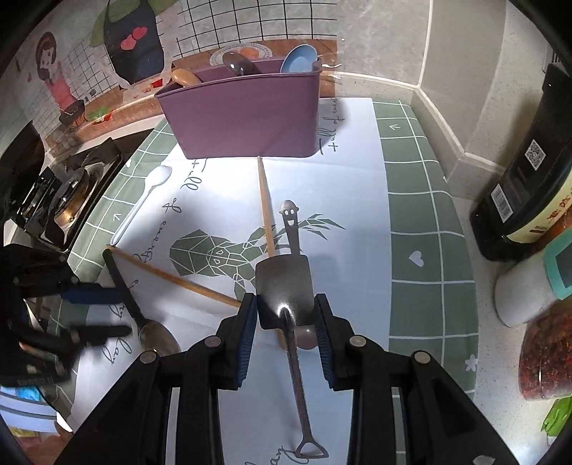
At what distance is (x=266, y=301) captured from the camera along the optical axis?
0.12m

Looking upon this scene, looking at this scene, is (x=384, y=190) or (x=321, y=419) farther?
(x=384, y=190)

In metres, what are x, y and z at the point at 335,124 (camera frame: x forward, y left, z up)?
(0.277, -0.073, 0.171)

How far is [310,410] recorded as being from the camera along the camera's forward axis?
12.3cm

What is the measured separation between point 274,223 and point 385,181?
13.0cm

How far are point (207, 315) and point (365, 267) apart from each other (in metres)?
0.14

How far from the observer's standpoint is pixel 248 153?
0.25m

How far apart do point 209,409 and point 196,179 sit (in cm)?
25.2

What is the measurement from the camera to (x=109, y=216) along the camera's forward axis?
227 millimetres

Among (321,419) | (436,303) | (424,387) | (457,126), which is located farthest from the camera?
(457,126)

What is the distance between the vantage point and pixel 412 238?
0.588 ft

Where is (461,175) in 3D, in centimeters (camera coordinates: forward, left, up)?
(17.9, -19.8, 7.6)

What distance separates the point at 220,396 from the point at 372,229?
0.628 ft

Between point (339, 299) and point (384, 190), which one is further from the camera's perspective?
point (384, 190)

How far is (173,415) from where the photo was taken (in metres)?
0.12

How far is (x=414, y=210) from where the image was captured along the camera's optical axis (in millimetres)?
189

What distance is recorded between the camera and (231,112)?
7.84 inches
